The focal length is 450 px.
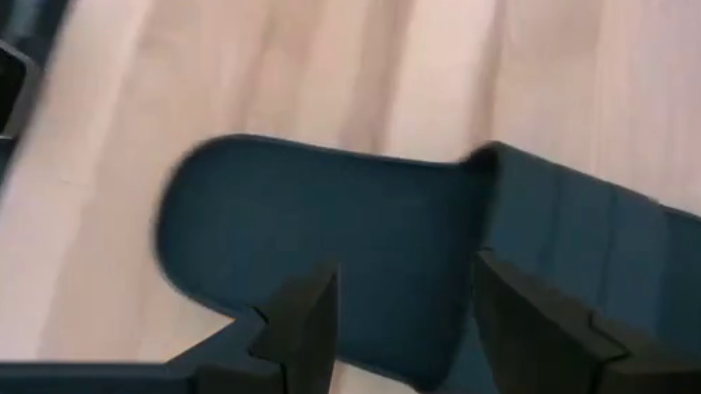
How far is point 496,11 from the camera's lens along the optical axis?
0.225 m

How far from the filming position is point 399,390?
19.1 cm

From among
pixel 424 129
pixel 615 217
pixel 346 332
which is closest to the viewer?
pixel 615 217

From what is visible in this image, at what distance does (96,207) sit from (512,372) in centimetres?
20.9

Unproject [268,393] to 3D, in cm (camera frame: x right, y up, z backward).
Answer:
(-1.0, -2.3, -5.3)

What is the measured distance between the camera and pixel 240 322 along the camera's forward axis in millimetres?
70

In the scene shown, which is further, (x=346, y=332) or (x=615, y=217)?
(x=346, y=332)

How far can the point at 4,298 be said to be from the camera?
0.706 ft

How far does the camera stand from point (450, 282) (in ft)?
0.551

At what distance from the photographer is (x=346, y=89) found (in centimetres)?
22.3

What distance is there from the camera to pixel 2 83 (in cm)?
21.2

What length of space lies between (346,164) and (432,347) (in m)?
0.081

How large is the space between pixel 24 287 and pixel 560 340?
0.787 feet

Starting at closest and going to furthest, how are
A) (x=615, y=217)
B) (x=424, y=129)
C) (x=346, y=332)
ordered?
1. (x=615, y=217)
2. (x=346, y=332)
3. (x=424, y=129)

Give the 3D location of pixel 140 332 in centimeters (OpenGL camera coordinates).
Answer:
(-9.5, -6.2, -20.6)

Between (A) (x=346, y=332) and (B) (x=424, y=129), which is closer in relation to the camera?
(A) (x=346, y=332)

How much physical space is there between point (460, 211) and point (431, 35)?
0.101 metres

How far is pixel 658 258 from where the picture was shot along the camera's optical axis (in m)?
0.145

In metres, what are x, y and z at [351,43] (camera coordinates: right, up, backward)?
(0.001, 0.078, -0.228)

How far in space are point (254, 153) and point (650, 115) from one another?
0.184 meters

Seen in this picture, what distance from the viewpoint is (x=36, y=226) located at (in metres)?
0.222

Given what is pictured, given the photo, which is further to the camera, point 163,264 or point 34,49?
point 34,49

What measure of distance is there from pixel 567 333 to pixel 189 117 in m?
0.207
